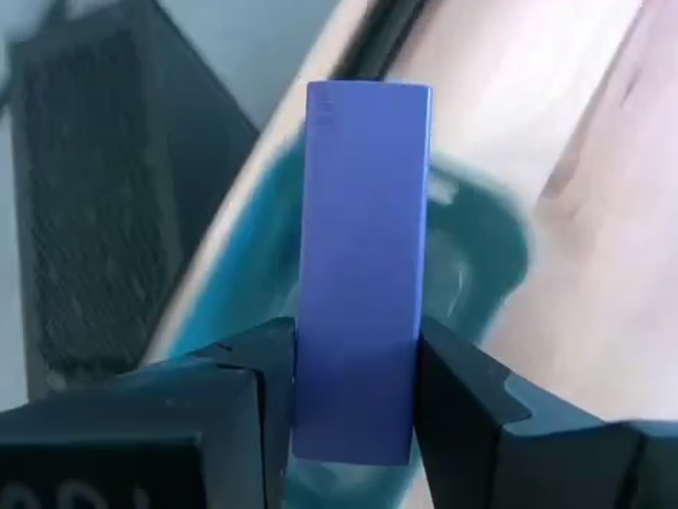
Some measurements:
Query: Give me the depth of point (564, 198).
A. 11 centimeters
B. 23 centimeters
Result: B. 23 centimeters
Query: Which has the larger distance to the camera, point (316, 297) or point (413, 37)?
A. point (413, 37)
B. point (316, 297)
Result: A. point (413, 37)
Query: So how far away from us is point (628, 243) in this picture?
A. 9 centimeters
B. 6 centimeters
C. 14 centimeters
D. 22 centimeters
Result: D. 22 centimeters
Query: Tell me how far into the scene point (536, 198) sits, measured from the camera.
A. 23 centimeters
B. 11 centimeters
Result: A. 23 centimeters
